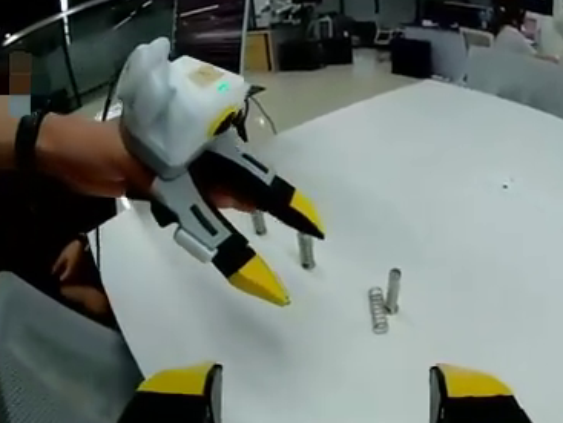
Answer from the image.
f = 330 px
> The surface at <194, 42> vs the surface at <281, 186>, which is nearer the lens?
The surface at <281, 186>.
> The surface at <471, 36> vs the surface at <381, 386>, which is nearer the lens?
The surface at <381, 386>.
> The surface at <63, 399> vs the surface at <559, 196>, which is nearer the lens?
The surface at <63, 399>.
> In three-dimensional space, how far apart are the surface at <194, 42> and the surface at <559, 196>? Give it in centimeters.
Roughly 81.4 centimetres.
